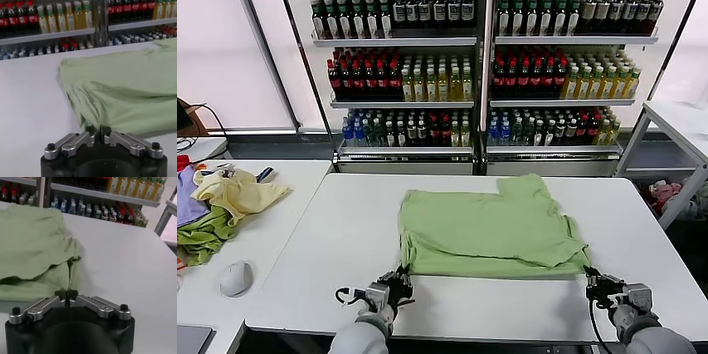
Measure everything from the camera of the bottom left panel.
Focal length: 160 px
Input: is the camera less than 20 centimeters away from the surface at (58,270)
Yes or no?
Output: no
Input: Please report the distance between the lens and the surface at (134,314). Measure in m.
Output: 0.268 meters
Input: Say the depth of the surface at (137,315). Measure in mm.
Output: 266 millimeters
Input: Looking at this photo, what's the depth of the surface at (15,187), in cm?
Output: 133.7 centimeters
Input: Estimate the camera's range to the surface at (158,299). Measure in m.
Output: 0.311 meters
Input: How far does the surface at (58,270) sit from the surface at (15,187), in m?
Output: 1.387 meters
